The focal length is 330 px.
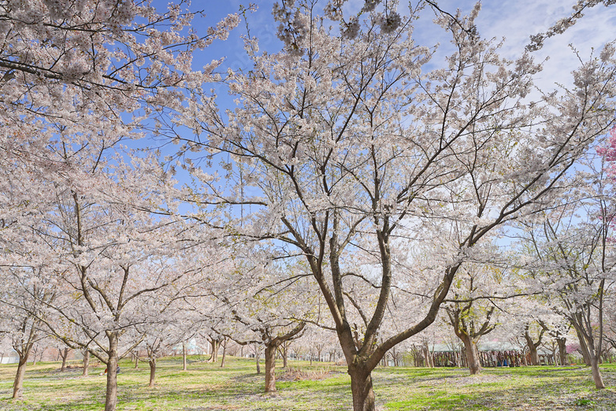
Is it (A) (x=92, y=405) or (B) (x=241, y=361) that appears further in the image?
(B) (x=241, y=361)

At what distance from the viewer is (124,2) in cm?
278

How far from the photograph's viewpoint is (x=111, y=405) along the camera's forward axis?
32.2 ft

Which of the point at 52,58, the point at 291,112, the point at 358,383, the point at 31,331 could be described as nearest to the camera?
the point at 52,58

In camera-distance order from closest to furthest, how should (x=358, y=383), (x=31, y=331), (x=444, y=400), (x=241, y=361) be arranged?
1. (x=358, y=383)
2. (x=444, y=400)
3. (x=31, y=331)
4. (x=241, y=361)

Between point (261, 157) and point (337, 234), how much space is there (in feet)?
10.3

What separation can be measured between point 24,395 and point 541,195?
22.5 meters

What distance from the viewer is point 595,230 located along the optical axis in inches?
458

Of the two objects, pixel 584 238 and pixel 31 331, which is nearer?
pixel 584 238

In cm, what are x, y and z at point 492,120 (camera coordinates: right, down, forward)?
(374, -172, 685)

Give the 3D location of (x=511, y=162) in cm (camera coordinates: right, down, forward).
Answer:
(439, -93, 730)

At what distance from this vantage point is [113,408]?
984cm

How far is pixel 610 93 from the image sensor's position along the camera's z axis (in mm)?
6242

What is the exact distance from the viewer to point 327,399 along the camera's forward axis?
40.1ft

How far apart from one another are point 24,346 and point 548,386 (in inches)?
854

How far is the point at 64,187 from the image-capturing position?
805 cm

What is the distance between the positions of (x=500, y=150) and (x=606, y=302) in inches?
912

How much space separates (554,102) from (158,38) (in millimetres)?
7144

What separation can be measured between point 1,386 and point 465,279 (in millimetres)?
28819

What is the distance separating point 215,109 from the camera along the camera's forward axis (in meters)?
6.31

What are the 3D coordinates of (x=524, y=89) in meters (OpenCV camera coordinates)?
(4.15, -2.24, 6.51)

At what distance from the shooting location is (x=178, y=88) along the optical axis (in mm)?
4242

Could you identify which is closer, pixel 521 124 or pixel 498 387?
pixel 521 124
